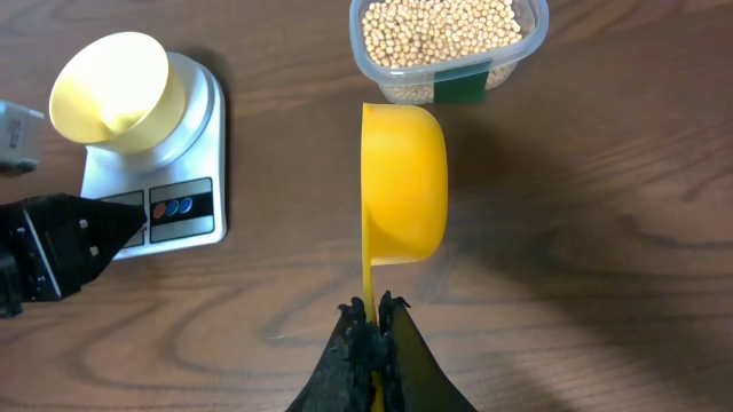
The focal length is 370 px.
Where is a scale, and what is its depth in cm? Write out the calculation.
Position in the image: (164, 177)
Edges: (124, 33), (163, 251)
Size in the image = sqrt((163 - 124)^2 + (251 - 33)^2) = 221 px
Physical size ≈ 20.9 cm
Distance = focal length * physical size / size in the image = 370 * 20.9 / 221 = 35.0 cm
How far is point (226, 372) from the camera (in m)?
0.312
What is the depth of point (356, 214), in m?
0.339
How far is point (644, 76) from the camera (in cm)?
33.6
